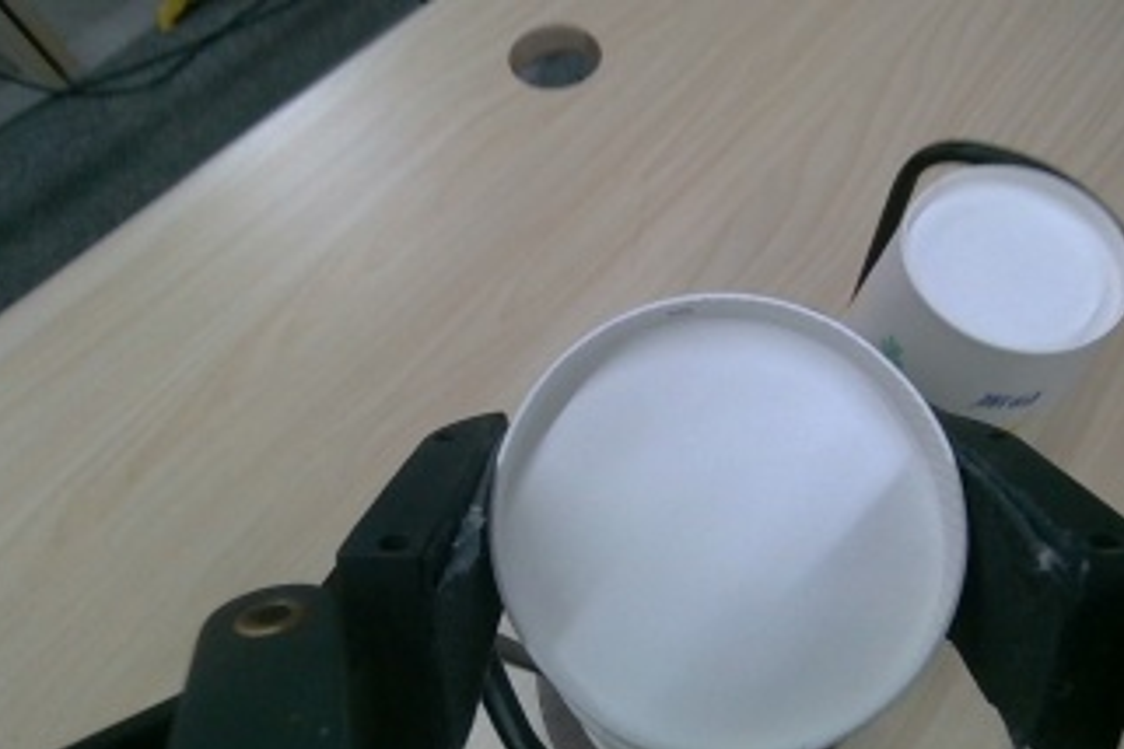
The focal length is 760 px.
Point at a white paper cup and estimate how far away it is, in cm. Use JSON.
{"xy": [730, 505], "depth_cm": 8.6}
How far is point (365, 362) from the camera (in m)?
0.327
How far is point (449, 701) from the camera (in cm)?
7.4
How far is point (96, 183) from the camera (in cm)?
123.2
